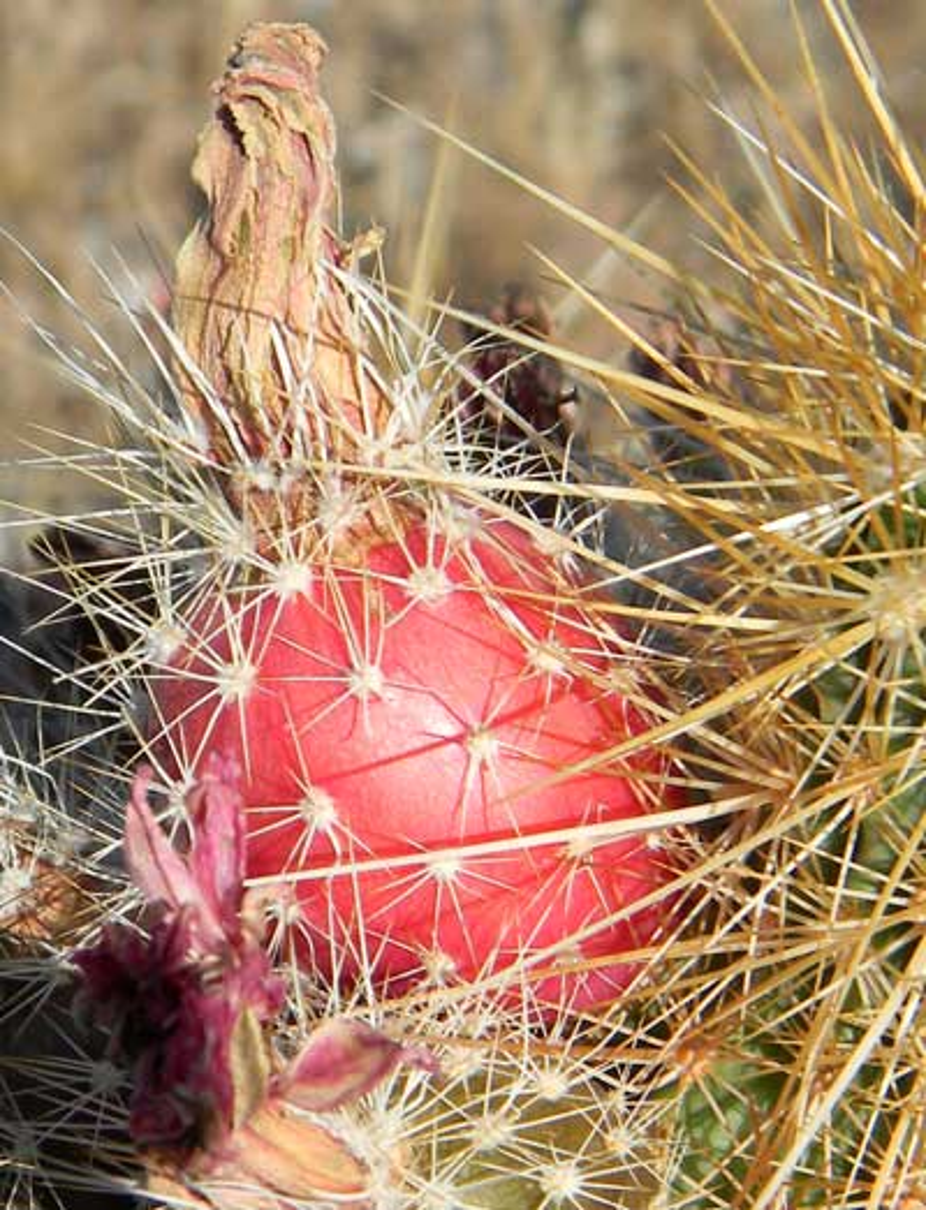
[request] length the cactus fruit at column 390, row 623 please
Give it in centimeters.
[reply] approx. 5.1 centimeters
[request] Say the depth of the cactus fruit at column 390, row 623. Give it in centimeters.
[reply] approx. 15.2 centimeters
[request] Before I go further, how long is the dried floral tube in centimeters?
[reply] approx. 2.7 centimeters
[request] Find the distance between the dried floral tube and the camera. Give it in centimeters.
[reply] approx. 15.5 centimeters
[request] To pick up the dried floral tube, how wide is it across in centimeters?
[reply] approx. 0.8 centimeters
